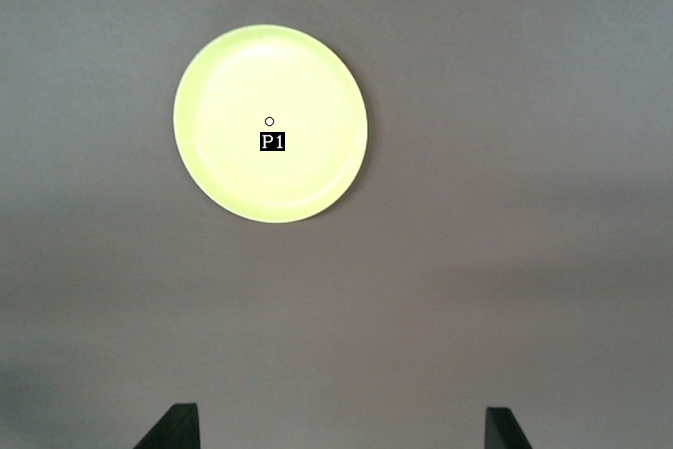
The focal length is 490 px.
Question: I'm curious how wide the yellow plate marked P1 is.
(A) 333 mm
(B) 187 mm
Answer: (B)

